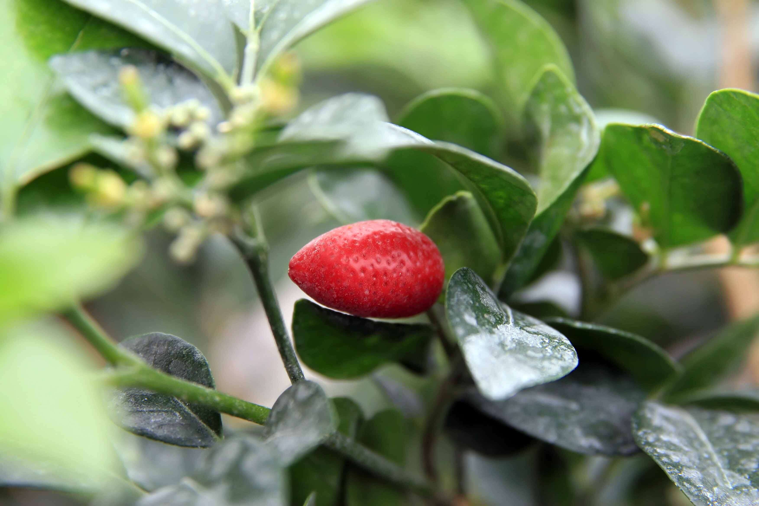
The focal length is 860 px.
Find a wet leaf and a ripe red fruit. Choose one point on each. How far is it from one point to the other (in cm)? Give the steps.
Wet leaf: at (574, 409), depth ≈ 11.3 cm
Ripe red fruit: at (371, 270), depth ≈ 9.7 cm
Gap across the image ≈ 3.3 cm
Depth gap = 11.3 − 9.7 = 1.6 cm
Straight-line distance = √(gap across the image² + depth gap²) = √(3.3² + 1.6²) = 3.7 cm
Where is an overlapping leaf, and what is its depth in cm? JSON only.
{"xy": [503, 341], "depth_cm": 8.8}
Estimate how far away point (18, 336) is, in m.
0.074
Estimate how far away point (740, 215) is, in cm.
11.3
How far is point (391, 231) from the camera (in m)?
0.100
